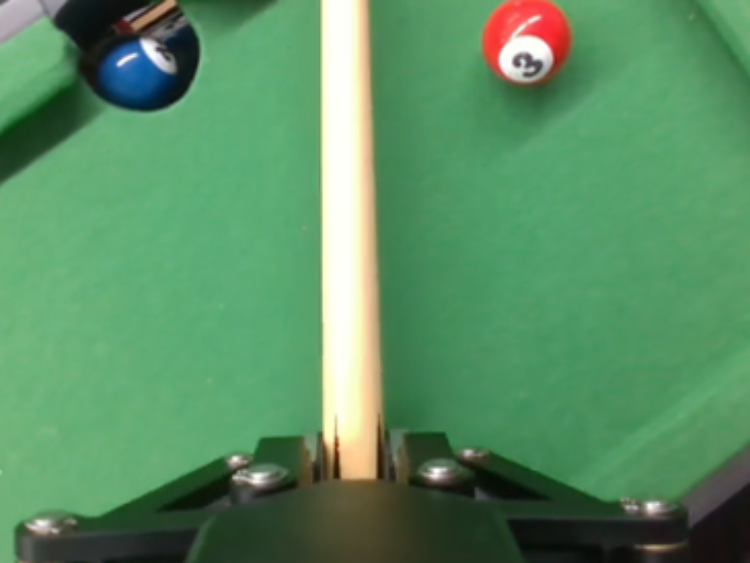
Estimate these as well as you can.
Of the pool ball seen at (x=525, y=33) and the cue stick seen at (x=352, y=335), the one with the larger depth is the pool ball.
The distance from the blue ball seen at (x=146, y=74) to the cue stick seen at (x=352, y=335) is 4.8 inches.
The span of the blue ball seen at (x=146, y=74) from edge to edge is 1.0 inches.
